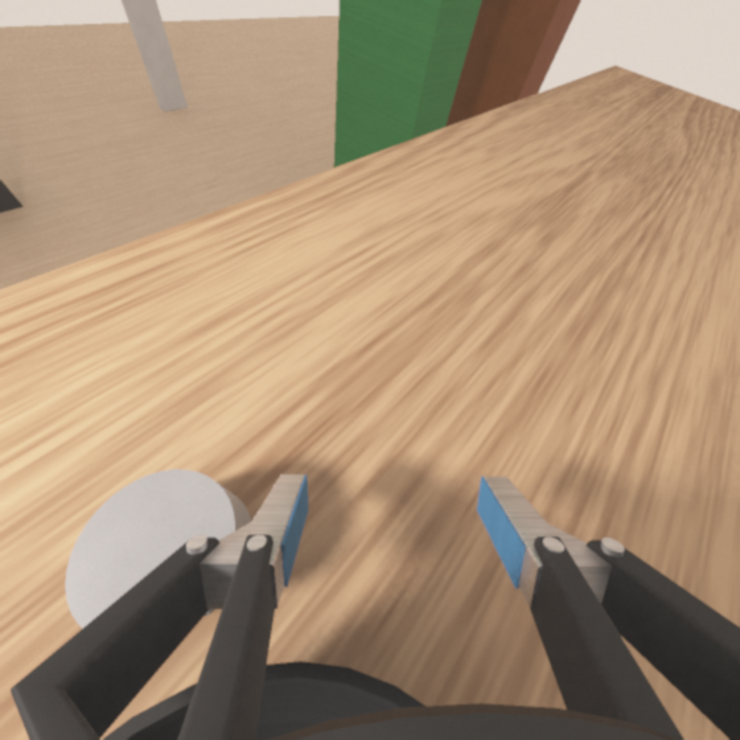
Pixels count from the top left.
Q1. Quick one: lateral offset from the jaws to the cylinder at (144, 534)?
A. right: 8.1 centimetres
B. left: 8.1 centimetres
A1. B

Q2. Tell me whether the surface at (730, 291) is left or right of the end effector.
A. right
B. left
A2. A

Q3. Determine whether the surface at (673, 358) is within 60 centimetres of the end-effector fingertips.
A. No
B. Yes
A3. B

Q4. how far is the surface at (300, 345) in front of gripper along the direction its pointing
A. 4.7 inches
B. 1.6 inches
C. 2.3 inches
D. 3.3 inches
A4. D

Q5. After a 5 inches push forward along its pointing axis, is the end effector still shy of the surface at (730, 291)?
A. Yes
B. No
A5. A

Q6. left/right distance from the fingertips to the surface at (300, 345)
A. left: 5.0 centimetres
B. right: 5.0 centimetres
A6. A

